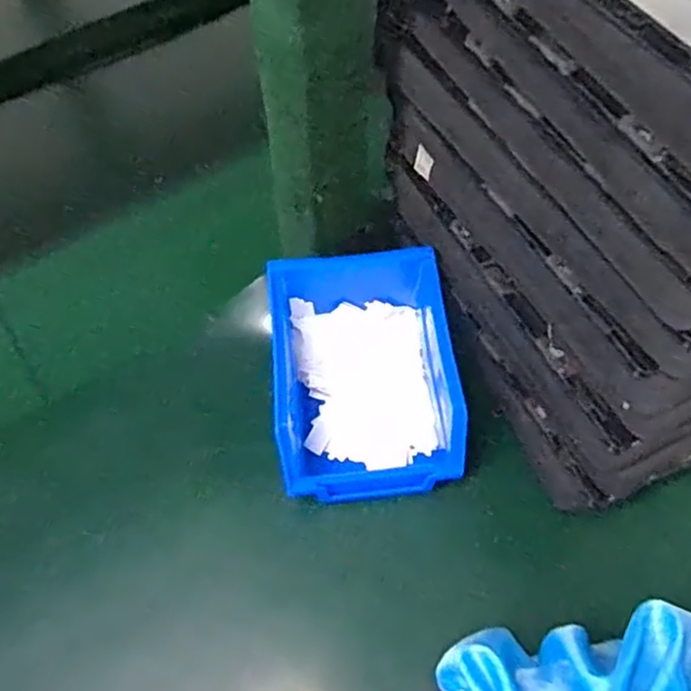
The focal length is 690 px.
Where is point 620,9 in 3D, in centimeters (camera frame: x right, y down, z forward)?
(9.4, -11.4, 24.0)

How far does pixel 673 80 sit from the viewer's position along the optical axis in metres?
0.230

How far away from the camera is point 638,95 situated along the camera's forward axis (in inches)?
9.57

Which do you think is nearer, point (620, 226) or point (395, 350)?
point (620, 226)

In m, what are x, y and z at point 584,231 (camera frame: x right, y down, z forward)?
(0.101, -0.048, 0.292)

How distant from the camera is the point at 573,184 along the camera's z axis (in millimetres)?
286

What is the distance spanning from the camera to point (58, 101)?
0.666m

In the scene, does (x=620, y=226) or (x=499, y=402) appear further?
(x=499, y=402)

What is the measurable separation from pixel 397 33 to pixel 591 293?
174mm

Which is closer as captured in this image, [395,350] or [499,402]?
[499,402]

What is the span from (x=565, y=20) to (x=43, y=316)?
1.378 ft

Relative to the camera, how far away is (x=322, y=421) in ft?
1.473

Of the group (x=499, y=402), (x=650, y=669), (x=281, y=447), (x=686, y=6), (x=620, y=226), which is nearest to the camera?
(x=686, y=6)

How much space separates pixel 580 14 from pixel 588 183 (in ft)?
0.201

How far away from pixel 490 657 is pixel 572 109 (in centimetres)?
24.5

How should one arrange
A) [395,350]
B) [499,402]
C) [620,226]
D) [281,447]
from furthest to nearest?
[395,350]
[499,402]
[281,447]
[620,226]

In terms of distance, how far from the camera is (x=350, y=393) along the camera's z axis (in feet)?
1.495

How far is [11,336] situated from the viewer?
52.2 cm

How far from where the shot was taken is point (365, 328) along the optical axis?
0.475 metres

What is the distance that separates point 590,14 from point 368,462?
0.900ft

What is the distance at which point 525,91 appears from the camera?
0.958 ft

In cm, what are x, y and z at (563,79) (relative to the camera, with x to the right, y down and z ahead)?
(8.4, -10.2, 26.8)

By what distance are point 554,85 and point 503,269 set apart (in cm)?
11.7
